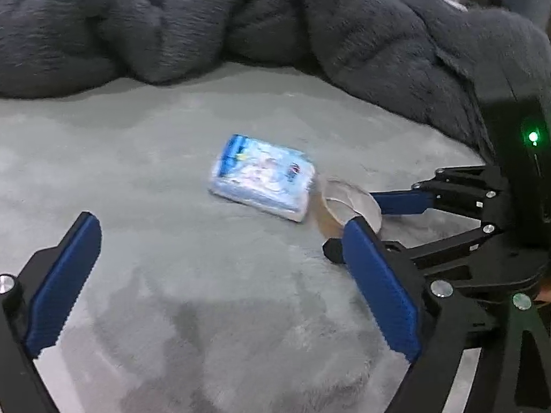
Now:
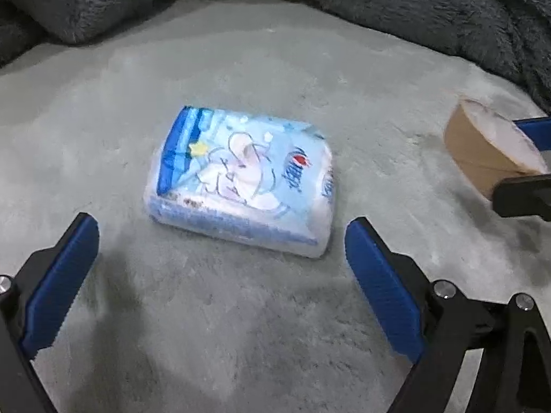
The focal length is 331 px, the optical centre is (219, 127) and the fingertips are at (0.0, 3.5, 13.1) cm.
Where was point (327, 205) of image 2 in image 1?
[306, 194]
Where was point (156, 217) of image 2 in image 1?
[212, 189]
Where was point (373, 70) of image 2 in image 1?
[358, 130]
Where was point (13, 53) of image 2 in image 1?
[103, 80]
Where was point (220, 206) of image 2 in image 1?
[251, 185]
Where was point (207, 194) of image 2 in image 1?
[244, 178]
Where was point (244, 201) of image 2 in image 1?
[263, 184]
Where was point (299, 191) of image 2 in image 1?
[292, 184]
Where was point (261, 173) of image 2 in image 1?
[274, 172]
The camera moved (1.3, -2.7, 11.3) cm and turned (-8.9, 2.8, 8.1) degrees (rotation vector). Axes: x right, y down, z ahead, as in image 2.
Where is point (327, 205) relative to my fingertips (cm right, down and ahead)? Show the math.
Same point in image 1: (306, 194)
Lens distortion: small
With the camera's turn undone = (306, 194) rotated by (8.9, -2.8, -8.1) degrees = (292, 130)
Parallax in y = 130 - 205 = -75 px
Pixels from centre = 130 - 127 = 3 px
Depth = (focal length · move down - pixels from centre · move ahead) / parallax = (331 · (-2.7) - 3 · 11.3) / (-75) = (-893.7 - 33.9) / (-75) = -927.6 / (-75) = 12.4 cm
Right of the camera ≈ 4.3 cm
Down from the camera ≈ 3.1 cm
Offset = (right, down, depth) - fingertips = (4.3, 3.1, 12.4) - (0.0, 3.5, 13.1) = (4.3, -0.4, -0.7) cm
Between the fingers? maybe
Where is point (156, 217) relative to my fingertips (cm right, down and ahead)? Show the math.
Same point in image 1: (212, 189)
Lens distortion: small
With the camera's turn undone = (212, 189) rotated by (8.9, -2.8, -8.1) degrees = (201, 139)
Parallax in y = 139 - 217 = -78 px
Pixels from centre = 139 - 127 = 12 px
Depth = (focal length · move down - pixels from centre · move ahead) / parallax = (331 · (-2.7) - 12 · 11.3) / (-78) = (-893.7 - 135.6) / (-78) = -1029.3 / (-78) = 13.2 cm
Right of the camera = (x - centre x) · depth / focal length = (156 - 219) · 13.2 / 331 = -2.5 cm
Down from the camera = (y - centre y) · depth / focal length = (217 - 127) · 13.2 / 331 = 3.6 cm
Offset = (right, down, depth) - fingertips = (-2.5, 3.6, 13.2) - (0.0, 3.5, 13.1) = (-2.5, 0.1, 0.1) cm
Between the fingers? maybe
